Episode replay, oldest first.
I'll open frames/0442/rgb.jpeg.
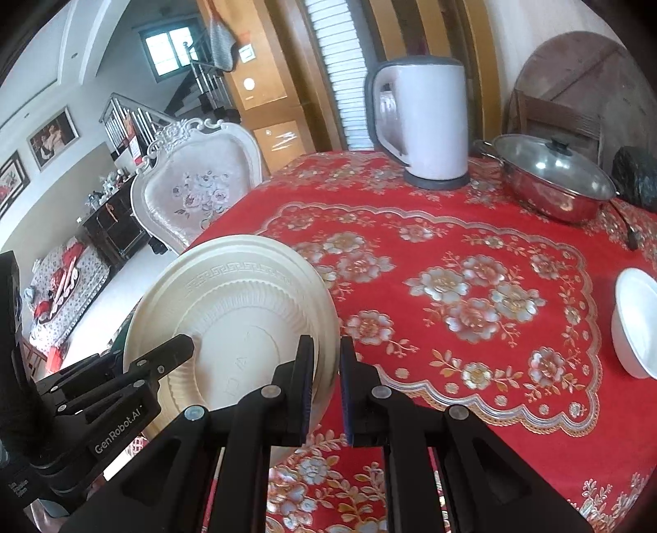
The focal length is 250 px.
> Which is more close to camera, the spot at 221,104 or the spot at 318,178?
The spot at 318,178
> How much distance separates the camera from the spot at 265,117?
1.02m
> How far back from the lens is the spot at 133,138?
1.87m
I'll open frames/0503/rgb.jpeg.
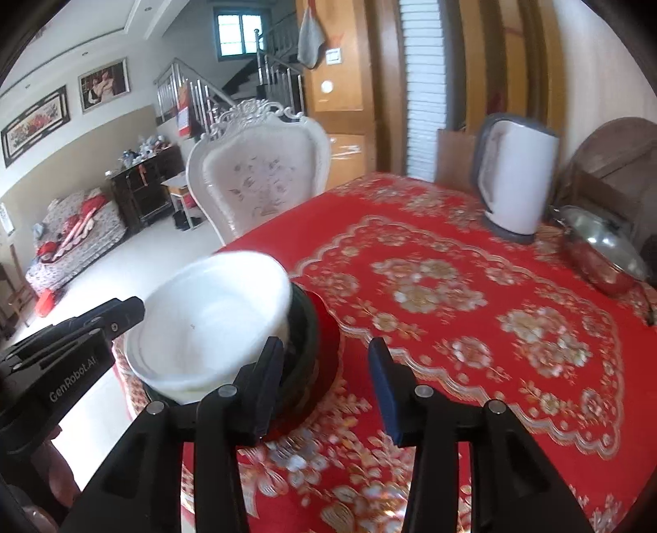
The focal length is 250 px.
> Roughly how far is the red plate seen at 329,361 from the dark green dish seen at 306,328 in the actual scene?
0.04m
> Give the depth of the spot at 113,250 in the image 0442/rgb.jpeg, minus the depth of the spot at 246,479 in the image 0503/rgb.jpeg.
2.14m
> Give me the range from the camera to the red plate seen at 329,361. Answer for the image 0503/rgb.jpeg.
0.22m
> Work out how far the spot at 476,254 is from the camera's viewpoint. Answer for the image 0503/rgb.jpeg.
0.38m
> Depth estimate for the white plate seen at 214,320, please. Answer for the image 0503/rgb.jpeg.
0.23m
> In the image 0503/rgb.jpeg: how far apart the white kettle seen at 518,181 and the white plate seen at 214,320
0.53m
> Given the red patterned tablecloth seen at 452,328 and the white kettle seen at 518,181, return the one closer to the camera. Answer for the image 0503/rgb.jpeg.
The red patterned tablecloth
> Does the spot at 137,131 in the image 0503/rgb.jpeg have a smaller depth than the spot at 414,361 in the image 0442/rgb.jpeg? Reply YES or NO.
NO
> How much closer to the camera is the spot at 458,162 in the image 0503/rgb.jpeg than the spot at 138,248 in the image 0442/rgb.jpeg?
1.76m
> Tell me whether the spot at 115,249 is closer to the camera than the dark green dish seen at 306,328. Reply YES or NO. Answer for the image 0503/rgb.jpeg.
NO
